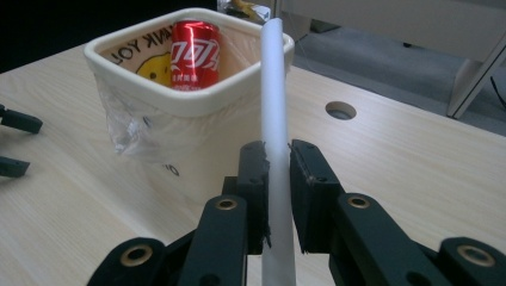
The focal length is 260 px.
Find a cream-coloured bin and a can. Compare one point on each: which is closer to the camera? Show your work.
Cream-coloured bin: pixel (179, 104), depth: about 18.1 cm
Can: pixel (195, 55), depth: about 28.3 cm
Depths: 18.1 < 28.3
Answer: cream-coloured bin
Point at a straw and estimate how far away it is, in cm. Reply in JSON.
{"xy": [275, 128], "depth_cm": 10.7}
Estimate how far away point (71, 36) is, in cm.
89.5
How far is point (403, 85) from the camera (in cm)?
167.9
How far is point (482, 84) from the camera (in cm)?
131.3
